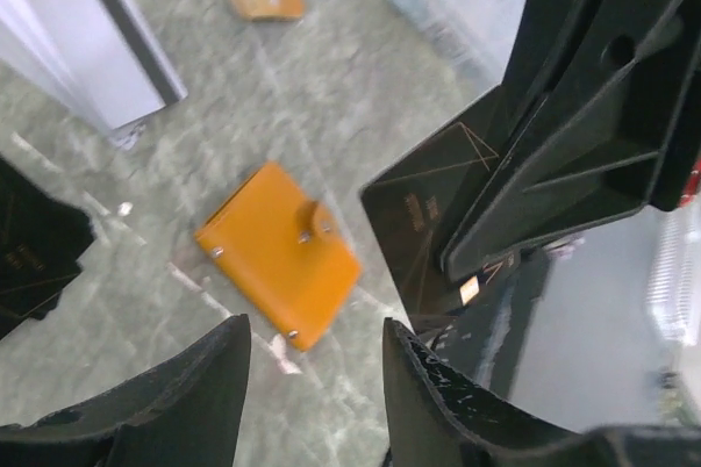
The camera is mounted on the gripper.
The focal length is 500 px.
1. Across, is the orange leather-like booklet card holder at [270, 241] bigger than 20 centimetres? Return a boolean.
False
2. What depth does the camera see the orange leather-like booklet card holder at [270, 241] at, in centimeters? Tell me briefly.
The orange leather-like booklet card holder at [270, 241] appears at a camera distance of 31.7 centimetres.
